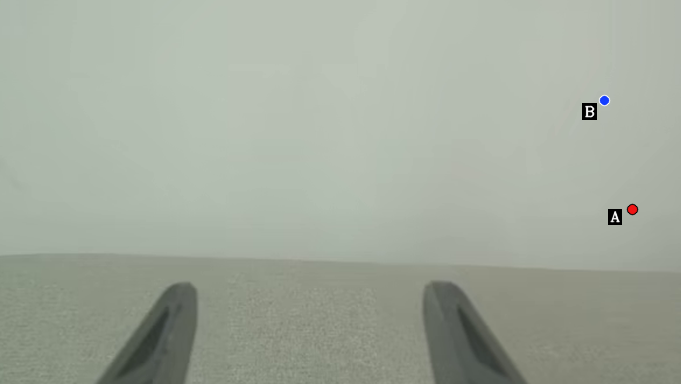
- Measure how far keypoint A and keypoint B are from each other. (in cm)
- 13.4 cm
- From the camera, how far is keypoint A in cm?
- 66.8 cm
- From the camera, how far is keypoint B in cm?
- 62.7 cm
